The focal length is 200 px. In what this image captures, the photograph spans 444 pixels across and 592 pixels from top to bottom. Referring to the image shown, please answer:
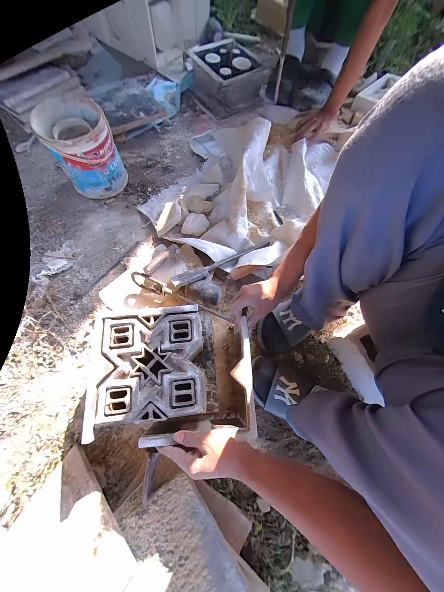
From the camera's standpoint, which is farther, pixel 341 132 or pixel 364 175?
pixel 341 132

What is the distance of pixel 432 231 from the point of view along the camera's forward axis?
0.162m

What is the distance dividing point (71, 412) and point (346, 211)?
653mm

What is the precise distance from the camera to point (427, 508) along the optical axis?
11.9 cm

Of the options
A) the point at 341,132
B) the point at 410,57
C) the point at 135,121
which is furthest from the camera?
the point at 410,57

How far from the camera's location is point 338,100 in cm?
78.1

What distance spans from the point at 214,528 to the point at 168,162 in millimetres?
1005

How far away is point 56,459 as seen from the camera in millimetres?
430

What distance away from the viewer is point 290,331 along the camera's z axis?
49.9 centimetres

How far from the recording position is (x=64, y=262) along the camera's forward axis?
585 mm

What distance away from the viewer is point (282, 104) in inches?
32.98

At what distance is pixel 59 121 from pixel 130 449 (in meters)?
0.855

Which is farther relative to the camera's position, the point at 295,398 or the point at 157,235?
the point at 157,235

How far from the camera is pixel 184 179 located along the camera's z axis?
27.93 inches

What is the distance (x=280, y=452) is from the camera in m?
0.471

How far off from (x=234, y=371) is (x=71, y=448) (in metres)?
0.403

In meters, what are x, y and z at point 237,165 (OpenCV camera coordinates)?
(0.053, -0.439, 0.669)

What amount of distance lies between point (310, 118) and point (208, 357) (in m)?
0.976

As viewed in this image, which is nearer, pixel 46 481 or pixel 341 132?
pixel 46 481

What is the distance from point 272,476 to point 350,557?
100 mm

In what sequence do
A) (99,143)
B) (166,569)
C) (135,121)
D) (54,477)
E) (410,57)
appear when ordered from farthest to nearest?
(410,57) > (135,121) > (99,143) > (54,477) > (166,569)

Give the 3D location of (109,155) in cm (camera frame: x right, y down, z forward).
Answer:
(-32.6, -40.7, 57.5)

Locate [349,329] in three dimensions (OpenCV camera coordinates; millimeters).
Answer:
(383, 101, 598)
